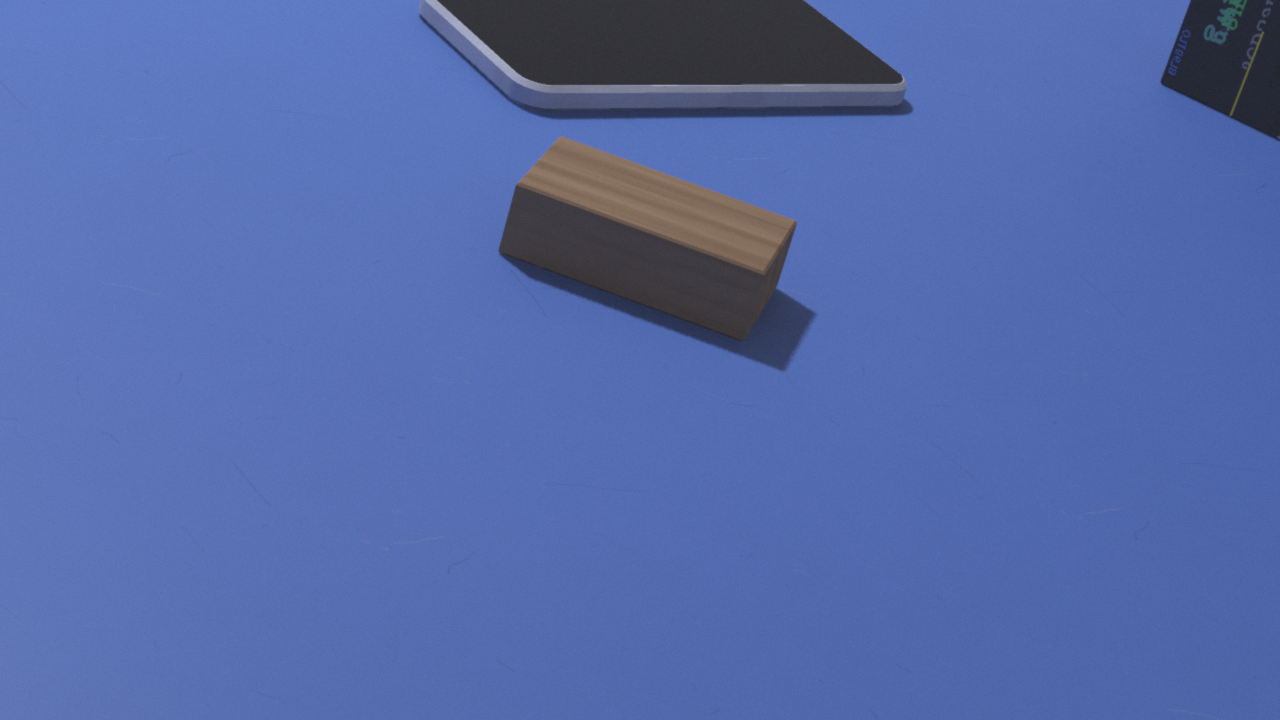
- the phone near (665, 54) depth (from camera): 87.1 cm
- distance between the surface at (776, 2) and the block near (647, 237): 23.3 cm
- the surface at (779, 49) depth: 90.0 cm
- true distance the phone near (665, 54) to the surface at (679, 146): 4.9 cm
- the block near (647, 237) camera depth: 72.6 cm
- closest to lens, the surface at (743, 624) or the surface at (707, 324): The surface at (743, 624)
